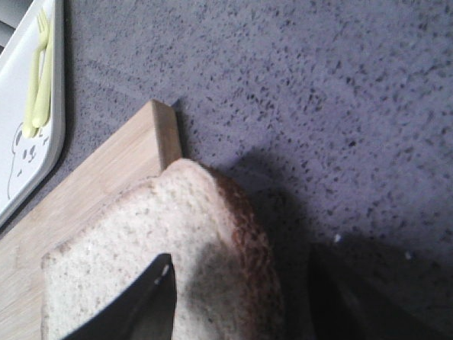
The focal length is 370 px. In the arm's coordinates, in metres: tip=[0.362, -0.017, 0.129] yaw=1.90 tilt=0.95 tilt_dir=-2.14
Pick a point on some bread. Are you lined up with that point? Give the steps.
Bread: pixel (191, 213)
Where the gripper would land, going straight down: (246, 277)
Offset right in the picture ≈ -0.024 m
Offset up in the picture ≈ 0.023 m
Picture right, in the arm's axes = (cos(yaw), sin(yaw)) = (cos(1.90), sin(1.90)) = (-0.323, 0.946)
Picture up, in the arm's axes = (-sin(yaw), cos(yaw)) = (-0.946, -0.323)
Move = offset right · picture right + offset up · picture up = -0.024 · (-0.323, 0.946) + 0.023 · (-0.946, -0.323) = (-0.014, -0.030) m
Target = tip + move = (0.362, -0.017) + (-0.014, -0.030) = (0.348, -0.047) m
Distance to move = √((-0.014)² + (-0.030)²) = 0.033 m
Lined up (within 0.02 m)? 0.033 ≥ 0.02, so no
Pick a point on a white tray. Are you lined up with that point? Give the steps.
White tray: pixel (24, 160)
Where the gripper would land, going straight down: (246, 277)
Offset right in the picture ≈ -0.300 m
Offset up in the picture ≈ 0.128 m
Picture right, in the arm's axes = (cos(yaw), sin(yaw)) = (cos(1.90), sin(1.90)) = (-0.323, 0.946)
Picture up, in the arm's axes = (-sin(yaw), cos(yaw)) = (-0.946, -0.323)
Move = offset right · picture right + offset up · picture up = -0.300 · (-0.323, 0.946) + 0.128 · (-0.946, -0.323) = (-0.024, -0.325) m
Target = tip + move = (0.362, -0.017) + (-0.024, -0.325) = (0.338, -0.342) m
Distance to move = √((-0.024)² + (-0.325)²) = 0.326 m
Lined up (within 0.02 m)? 0.326 ≥ 0.02, so no
